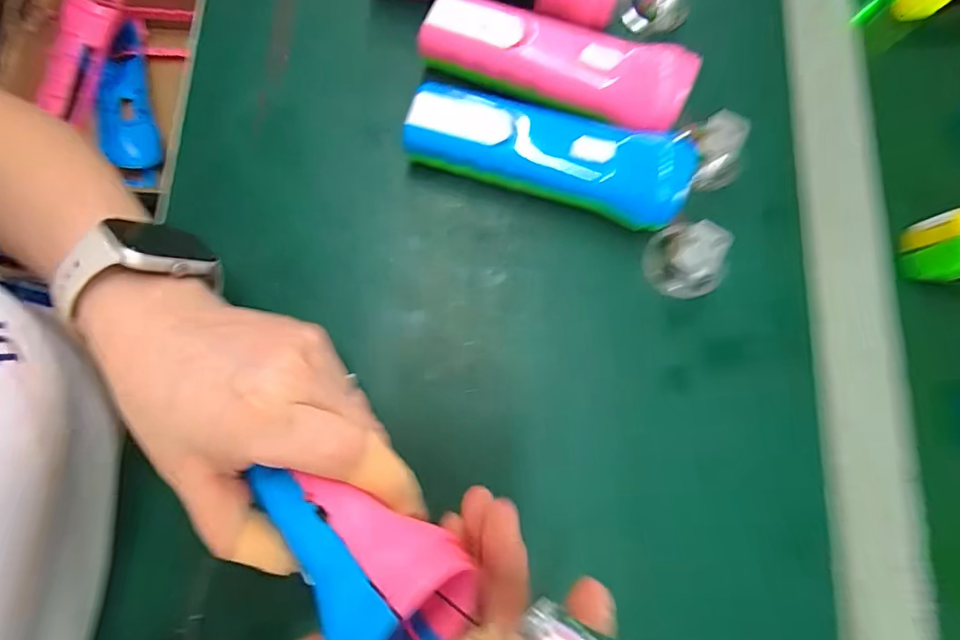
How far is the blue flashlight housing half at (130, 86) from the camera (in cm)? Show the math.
Endpoints: (122, 23), (150, 172)
Actual size ~ 15.3 cm
Size in pixels = sqrt((150 - 122)**2 + (172 - 23)**2) = 152 px
Focal length ~ 510 px
Distance from the camera = focal length * actual size / size in pixels = 510 * 15.3 / 152 = 51.3 cm
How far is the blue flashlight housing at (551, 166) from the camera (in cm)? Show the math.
Endpoints: (402, 125), (692, 190)
Actual size ~ 17.3 cm
Size in pixels = sqrt((692 - 402)**2 + (190 - 125)**2) = 297 px
Distance from the camera = focal length * actual size / size in pixels = 510 * 17.3 / 297 = 29.7 cm
